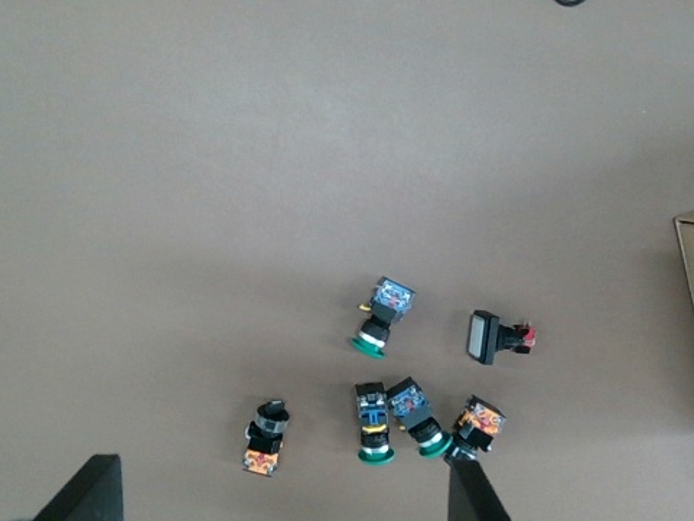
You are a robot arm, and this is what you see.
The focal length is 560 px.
The distance from the camera to pixel (x=7, y=136) is 0.549 metres.
Along the camera's viewing axis, pixel (x=580, y=345) is 0.599 metres out.
In this image, the depth of pixel (x=308, y=394) is roughly 0.594 metres.
